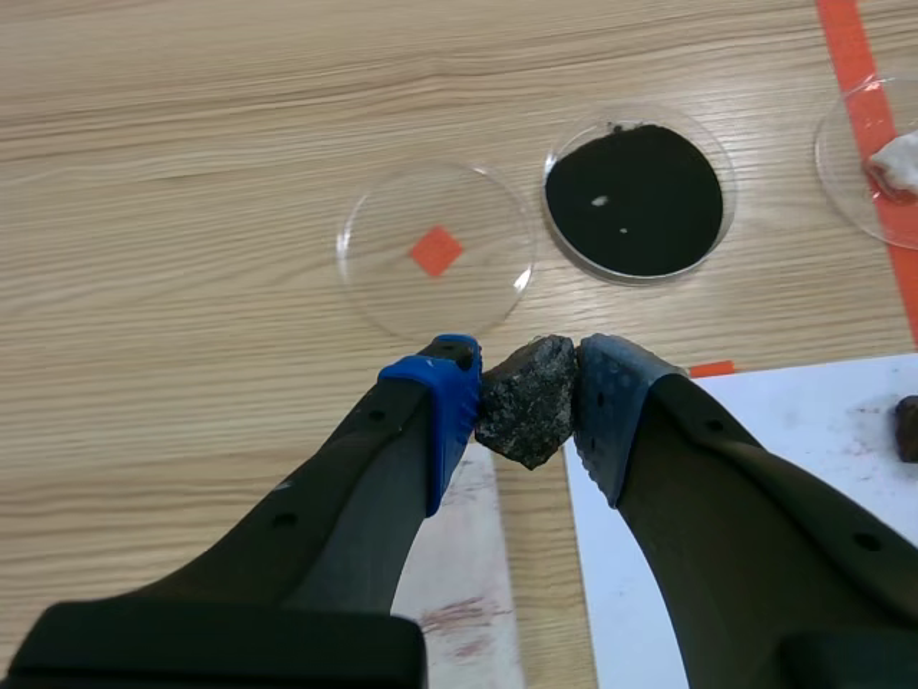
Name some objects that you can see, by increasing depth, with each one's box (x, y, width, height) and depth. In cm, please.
1. white paper sheet: [393, 445, 133, 244]; 21.7 cm
2. white paper sheet: [565, 355, 353, 334]; 24.0 cm
3. red tape: [690, 360, 46, 19]; 24.6 cm
4. red tape: [410, 225, 53, 52]; 26.1 cm
5. empty clear petri dish: [337, 162, 198, 180]; 26.1 cm
6. petri dish with black powder: [542, 105, 194, 179]; 26.3 cm
7. red tape: [816, 0, 102, 347]; 27.0 cm
8. empty clear petri dish: [815, 76, 103, 172]; 27.1 cm

